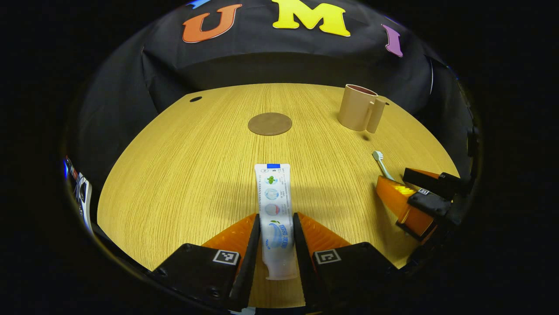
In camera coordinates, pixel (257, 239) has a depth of 0.10 m.
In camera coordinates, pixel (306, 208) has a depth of 0.16 m.
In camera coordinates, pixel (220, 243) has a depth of 0.08 m.
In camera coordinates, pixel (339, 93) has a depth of 0.46 m.
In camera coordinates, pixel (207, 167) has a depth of 0.21 m.
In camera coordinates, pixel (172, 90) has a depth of 0.46 m.
